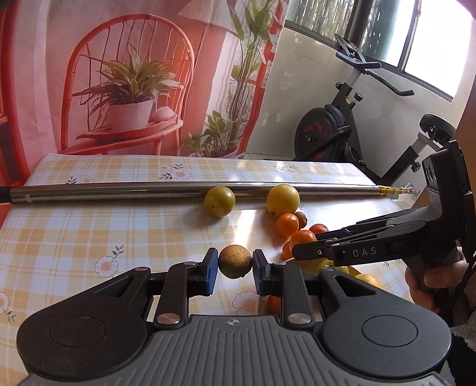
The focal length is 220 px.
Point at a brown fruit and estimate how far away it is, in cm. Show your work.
Location: (235, 262)
Edges: (235, 244), (235, 278)
Size in pixels = 278 - 244 = 34 px
True size ≈ 2.3 cm
Depth = focal length * true size / size in pixels = 220 * 2.3 / 34 = 14.9 cm
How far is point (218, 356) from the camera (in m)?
0.04
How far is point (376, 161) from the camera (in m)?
1.19
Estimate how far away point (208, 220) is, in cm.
33.2
